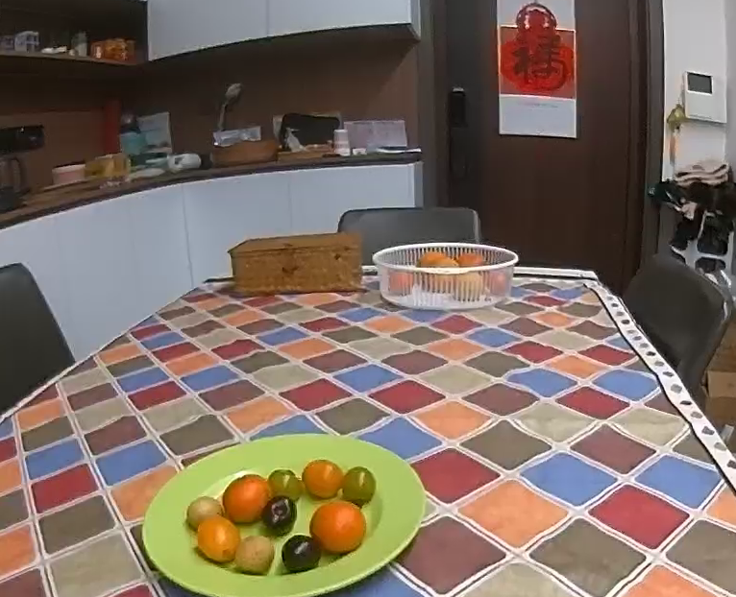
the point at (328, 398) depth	26 inches
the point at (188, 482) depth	19 inches
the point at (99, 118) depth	92 inches
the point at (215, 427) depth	24 inches
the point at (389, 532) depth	15 inches
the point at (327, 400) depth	26 inches
